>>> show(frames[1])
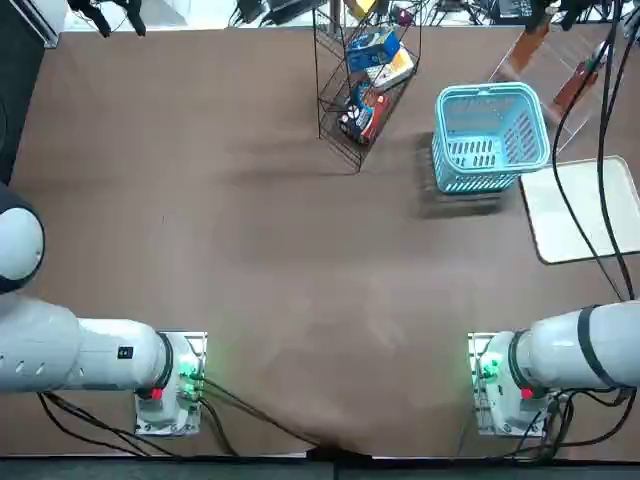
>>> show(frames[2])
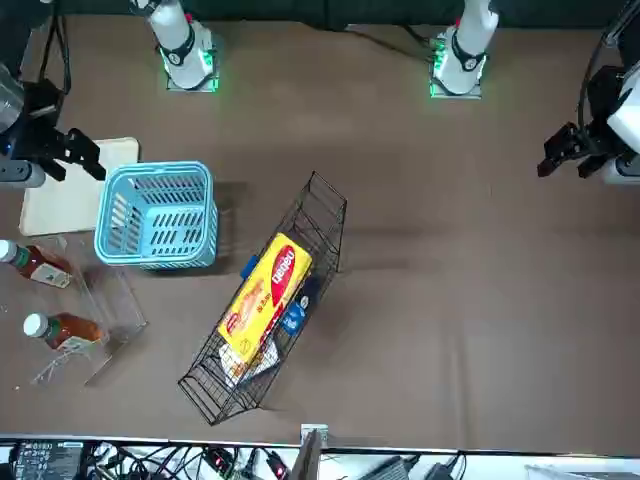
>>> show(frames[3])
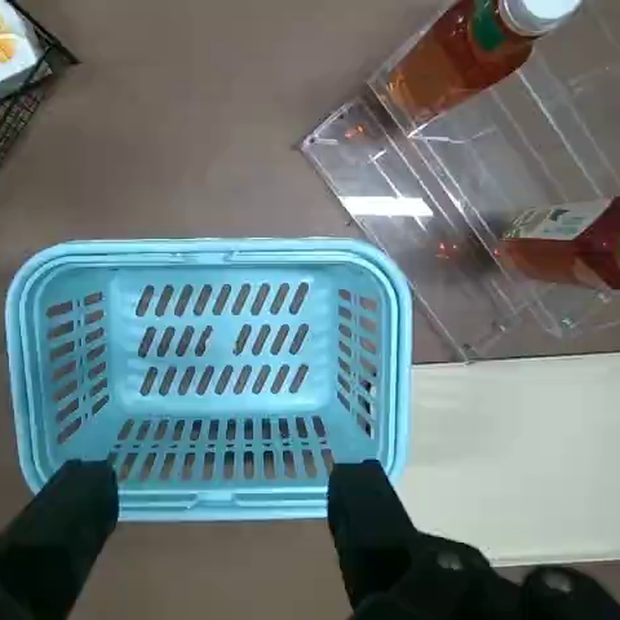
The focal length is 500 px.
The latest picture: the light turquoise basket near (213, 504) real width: 32 centimeters
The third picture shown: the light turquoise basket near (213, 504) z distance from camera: 43 centimeters
